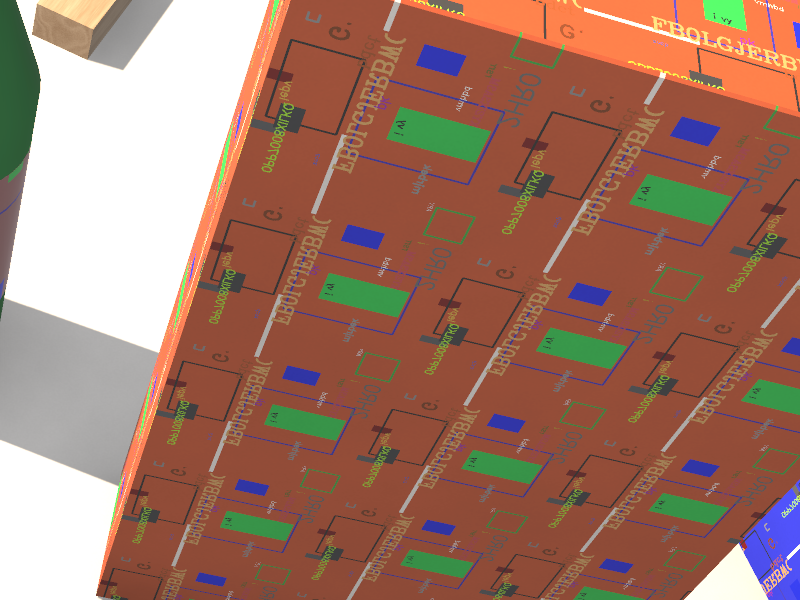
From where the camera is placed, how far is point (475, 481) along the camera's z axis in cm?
45.5

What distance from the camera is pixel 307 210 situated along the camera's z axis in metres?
0.368

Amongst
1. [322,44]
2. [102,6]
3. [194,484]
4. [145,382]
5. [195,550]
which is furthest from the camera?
[102,6]

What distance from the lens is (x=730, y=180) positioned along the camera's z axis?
1.156 feet

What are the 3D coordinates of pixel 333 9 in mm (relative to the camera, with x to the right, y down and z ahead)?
(-14, -62, 320)

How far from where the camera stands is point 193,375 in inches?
16.61

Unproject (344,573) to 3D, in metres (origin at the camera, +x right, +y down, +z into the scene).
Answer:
(-0.019, 0.091, 0.501)

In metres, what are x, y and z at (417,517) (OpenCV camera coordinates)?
(0.006, 0.068, 0.472)

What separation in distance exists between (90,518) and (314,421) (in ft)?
0.470

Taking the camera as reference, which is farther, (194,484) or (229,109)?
(229,109)

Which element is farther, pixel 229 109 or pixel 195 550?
pixel 229 109

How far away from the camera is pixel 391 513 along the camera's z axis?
0.471 meters

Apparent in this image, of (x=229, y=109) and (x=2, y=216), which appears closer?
(x=2, y=216)

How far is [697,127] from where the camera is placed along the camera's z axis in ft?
1.116

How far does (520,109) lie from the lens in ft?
1.112

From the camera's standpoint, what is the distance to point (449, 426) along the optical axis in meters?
0.434

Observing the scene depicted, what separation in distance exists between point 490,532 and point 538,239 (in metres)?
0.138

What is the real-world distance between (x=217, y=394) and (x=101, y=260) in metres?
0.204

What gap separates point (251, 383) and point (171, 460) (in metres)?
0.049

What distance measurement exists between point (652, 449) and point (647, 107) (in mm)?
134

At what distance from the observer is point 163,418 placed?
0.439m

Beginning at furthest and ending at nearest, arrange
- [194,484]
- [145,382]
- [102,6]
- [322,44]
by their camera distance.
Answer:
[102,6] → [145,382] → [194,484] → [322,44]

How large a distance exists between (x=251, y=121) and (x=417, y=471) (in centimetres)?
14.7
